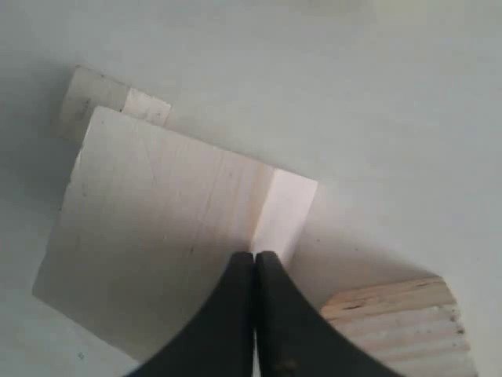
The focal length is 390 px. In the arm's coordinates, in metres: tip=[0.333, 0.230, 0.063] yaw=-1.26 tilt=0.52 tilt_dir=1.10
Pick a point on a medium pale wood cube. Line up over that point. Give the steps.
Medium pale wood cube: at (407, 331)
Going straight down, the gripper lands at: (311, 241)
Offset right in the image ≈ 0.044 m
Offset up in the image ≈ -0.019 m
Image right, in the arm's axes = (cos(yaw), sin(yaw)) = (cos(-1.26), sin(-1.26)) = (0.306, -0.952)
Image up, in the arm's axes = (-sin(yaw), cos(yaw)) = (0.952, 0.306)
Move = offset right · image right + offset up · image up = 0.044 · (0.306, -0.952) + (-0.019) · (0.952, 0.306) = (-0.005, -0.048) m
Target = tip + move = (0.333, 0.230) + (-0.005, -0.048) = (0.328, 0.182) m
Distance to move = √((-0.005)² + (-0.048)²) = 0.048 m
Already lined up (within 0.02 m)? 0.048 ≥ 0.02, so no
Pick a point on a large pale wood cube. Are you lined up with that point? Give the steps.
Large pale wood cube: at (169, 235)
Going straight down, the gripper lands at: (311, 241)
Offset right in the image ≈ -0.035 m
Offset up in the image ≈ 0.011 m
Image right, in the arm's axes = (cos(yaw), sin(yaw)) = (cos(-1.26), sin(-1.26)) = (0.306, -0.952)
Image up, in the arm's axes = (-sin(yaw), cos(yaw)) = (0.952, 0.306)
Move = offset right · image right + offset up · image up = -0.035 · (0.306, -0.952) + 0.011 · (0.952, 0.306) = (0.000, 0.037) m
Target = tip + move = (0.333, 0.230) + (0.000, 0.037) = (0.333, 0.267) m
Distance to move = √(0.000² + 0.037²) = 0.037 m
Lined up (within 0.02 m)? 0.037 ≥ 0.02, so no
